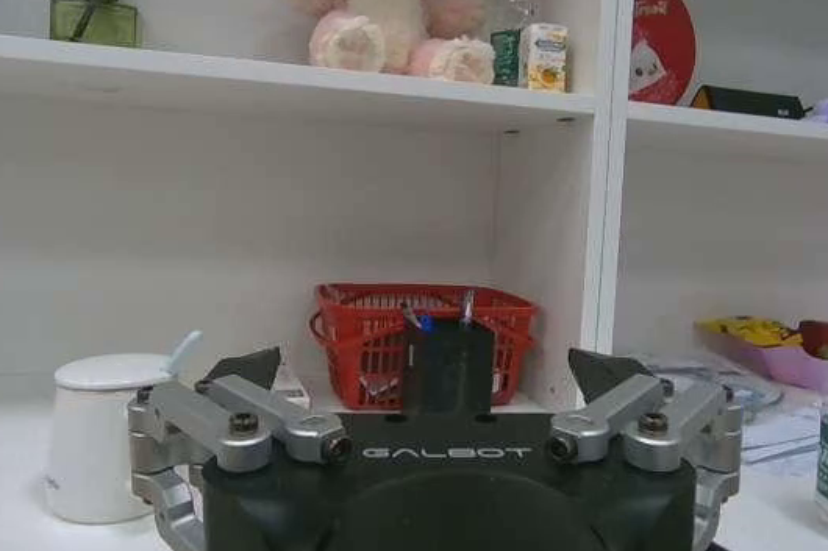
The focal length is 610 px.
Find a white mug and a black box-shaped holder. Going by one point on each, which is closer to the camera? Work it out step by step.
White mug: at (88, 476), depth ≈ 40.4 cm
Black box-shaped holder: at (450, 359), depth ≈ 56.9 cm
Depths: 40.4 < 56.9
Closer: white mug
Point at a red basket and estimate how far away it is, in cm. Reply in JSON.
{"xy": [360, 325], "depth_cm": 63.7}
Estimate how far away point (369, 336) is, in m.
0.63
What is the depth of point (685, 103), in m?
0.92
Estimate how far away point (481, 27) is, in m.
0.74
